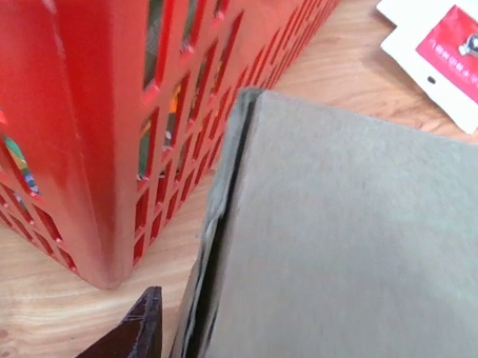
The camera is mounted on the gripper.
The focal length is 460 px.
**Please report the distance between the fingertips and the box at 410,271. (Unit: millimetres)**
84 mm

**Fingertips: closer than 500 mm to the white packet at 459,61?**
yes

